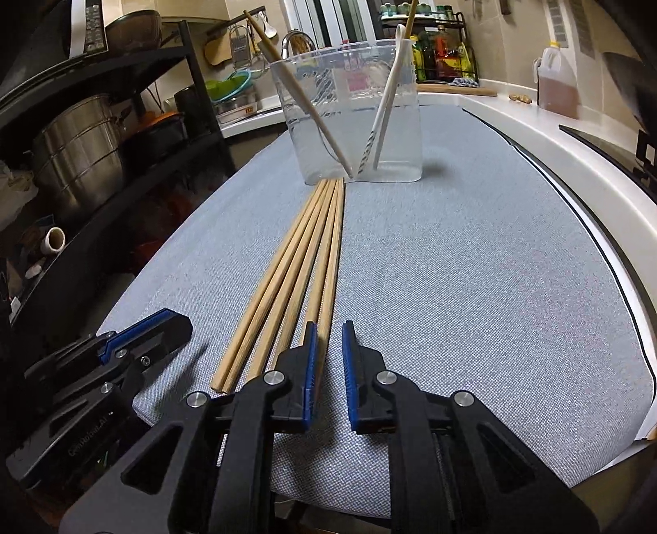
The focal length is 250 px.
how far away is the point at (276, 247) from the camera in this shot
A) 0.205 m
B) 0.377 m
A)
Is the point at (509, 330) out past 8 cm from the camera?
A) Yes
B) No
A)
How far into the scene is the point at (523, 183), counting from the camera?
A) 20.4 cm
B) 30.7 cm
A)
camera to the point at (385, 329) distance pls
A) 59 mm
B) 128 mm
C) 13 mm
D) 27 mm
B)
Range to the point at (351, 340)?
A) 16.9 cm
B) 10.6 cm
B)
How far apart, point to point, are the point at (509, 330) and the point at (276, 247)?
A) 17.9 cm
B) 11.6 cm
A)
